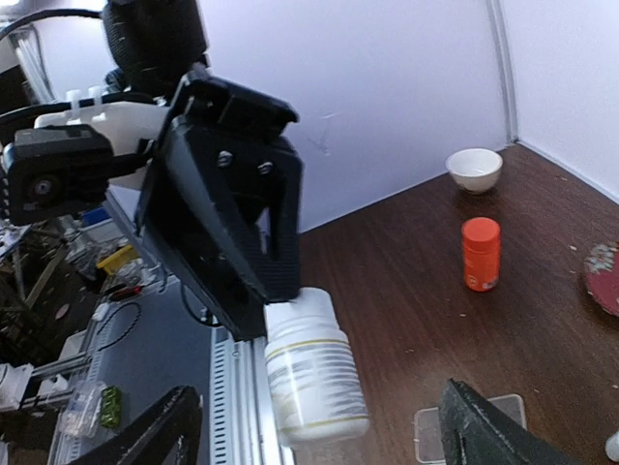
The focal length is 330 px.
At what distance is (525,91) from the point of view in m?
0.644

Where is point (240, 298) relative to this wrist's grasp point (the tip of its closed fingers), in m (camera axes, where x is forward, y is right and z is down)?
(0.053, -0.035, -0.023)

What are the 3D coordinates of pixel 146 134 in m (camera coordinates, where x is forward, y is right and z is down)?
(0.141, -0.081, -0.046)

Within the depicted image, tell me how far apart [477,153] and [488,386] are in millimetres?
493

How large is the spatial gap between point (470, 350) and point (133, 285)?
83.0 centimetres

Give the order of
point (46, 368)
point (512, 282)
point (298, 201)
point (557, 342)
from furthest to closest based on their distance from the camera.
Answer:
point (46, 368)
point (512, 282)
point (557, 342)
point (298, 201)

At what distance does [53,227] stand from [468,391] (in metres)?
4.613

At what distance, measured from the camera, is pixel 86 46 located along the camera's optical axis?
0.490 m

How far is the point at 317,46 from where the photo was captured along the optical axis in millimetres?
599

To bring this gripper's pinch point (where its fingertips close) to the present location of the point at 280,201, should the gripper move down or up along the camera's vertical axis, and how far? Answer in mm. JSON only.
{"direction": "up", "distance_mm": 67}

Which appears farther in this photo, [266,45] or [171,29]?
[266,45]

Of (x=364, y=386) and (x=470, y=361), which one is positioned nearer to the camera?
(x=470, y=361)

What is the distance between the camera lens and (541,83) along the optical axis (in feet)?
1.897

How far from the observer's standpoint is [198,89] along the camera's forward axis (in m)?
0.131

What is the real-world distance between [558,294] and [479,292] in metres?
0.129

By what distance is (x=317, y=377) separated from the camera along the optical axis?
9.8 cm

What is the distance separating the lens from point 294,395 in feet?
0.313

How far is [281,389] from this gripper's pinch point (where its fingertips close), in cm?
1.4

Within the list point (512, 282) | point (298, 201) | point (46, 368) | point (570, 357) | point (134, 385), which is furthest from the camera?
point (46, 368)

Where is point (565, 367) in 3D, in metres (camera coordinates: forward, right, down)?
(0.308, 0.322, 0.176)

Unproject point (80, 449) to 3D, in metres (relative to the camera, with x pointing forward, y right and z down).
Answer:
(0.432, -0.463, 0.436)

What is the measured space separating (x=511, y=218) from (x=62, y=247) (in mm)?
4645

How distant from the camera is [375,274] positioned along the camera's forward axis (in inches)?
22.41

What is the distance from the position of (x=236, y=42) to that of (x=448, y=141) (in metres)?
0.551

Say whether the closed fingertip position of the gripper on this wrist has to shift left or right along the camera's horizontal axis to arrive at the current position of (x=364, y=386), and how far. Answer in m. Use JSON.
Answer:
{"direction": "right", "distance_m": 0.067}

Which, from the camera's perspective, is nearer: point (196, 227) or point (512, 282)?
point (196, 227)

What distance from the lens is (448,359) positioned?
15.52 inches
